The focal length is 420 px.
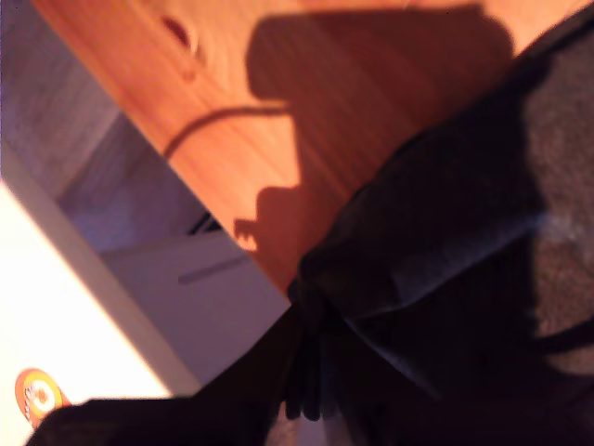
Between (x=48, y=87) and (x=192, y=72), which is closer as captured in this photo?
(x=192, y=72)

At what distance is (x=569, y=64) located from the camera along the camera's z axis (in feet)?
0.431

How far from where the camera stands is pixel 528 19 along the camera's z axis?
5.37 inches

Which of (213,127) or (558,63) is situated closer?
(558,63)

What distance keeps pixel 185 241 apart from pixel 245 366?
1.388 feet

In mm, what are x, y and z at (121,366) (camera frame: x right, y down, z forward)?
(-88, 70, 206)

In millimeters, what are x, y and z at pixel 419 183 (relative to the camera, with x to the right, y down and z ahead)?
(41, -14, 148)

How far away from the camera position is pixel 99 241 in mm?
1236

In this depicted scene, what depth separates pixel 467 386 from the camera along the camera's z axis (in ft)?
0.520

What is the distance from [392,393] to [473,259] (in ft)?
0.270

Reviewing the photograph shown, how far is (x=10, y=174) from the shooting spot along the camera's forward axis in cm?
22.6

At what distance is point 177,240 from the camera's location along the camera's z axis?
490mm

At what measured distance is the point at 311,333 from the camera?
0.369 ft

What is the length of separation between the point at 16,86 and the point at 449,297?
147.6 centimetres

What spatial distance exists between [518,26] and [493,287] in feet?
0.290

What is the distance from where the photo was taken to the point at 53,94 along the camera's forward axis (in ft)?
3.940

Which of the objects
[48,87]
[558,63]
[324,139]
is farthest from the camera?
[48,87]

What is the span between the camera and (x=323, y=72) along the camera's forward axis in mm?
162

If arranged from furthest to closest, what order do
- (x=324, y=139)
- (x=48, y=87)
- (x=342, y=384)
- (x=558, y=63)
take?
(x=48, y=87)
(x=324, y=139)
(x=558, y=63)
(x=342, y=384)

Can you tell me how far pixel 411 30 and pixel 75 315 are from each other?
7.87 inches

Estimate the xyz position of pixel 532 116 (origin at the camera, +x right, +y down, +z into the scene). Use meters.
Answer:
(0.074, -0.035, 0.137)

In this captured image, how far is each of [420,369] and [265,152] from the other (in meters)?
0.105

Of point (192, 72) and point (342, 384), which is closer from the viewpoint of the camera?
point (342, 384)
